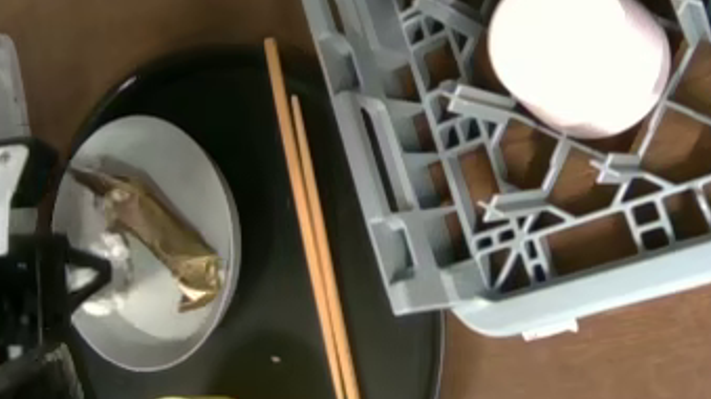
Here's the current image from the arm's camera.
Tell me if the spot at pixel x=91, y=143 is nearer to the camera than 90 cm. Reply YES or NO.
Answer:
YES
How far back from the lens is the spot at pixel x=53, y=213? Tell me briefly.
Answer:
About 58.2 cm.
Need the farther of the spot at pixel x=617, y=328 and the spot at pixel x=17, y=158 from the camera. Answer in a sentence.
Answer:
The spot at pixel x=17, y=158 is the farther one.
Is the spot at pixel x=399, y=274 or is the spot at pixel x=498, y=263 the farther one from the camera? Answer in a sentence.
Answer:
It's the spot at pixel x=498, y=263.
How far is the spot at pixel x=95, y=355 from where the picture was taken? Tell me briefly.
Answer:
Looks like 57.5 cm.
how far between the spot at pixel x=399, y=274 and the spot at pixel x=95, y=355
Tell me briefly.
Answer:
About 34.5 cm, straight-line.
